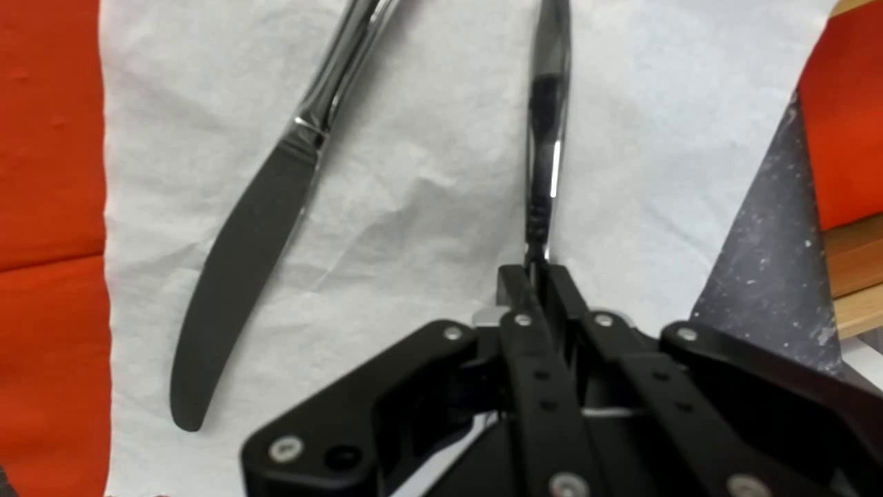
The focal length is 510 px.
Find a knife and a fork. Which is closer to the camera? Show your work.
Knife: at (238, 268), depth: about 17.2 cm
Fork: at (549, 125), depth: about 15.1 cm
Comparison: 15.1 < 17.2
Closer: fork
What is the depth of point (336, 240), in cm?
17.1
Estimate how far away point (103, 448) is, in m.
0.204
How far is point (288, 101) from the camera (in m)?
0.155
